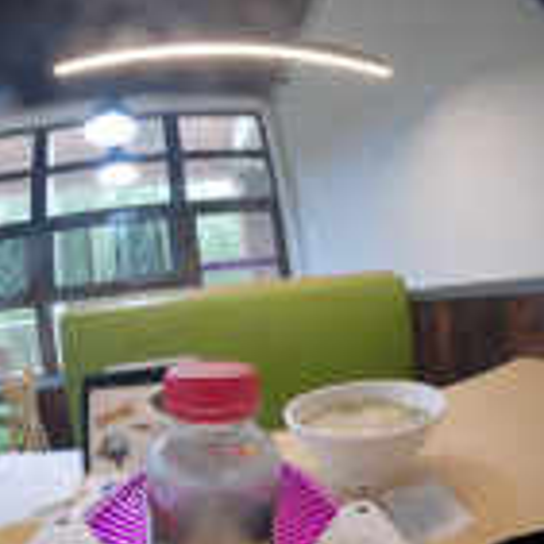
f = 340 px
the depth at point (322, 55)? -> Around 1.00 m.
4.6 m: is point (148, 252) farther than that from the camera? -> No.
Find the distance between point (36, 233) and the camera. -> Around 2.40 m.
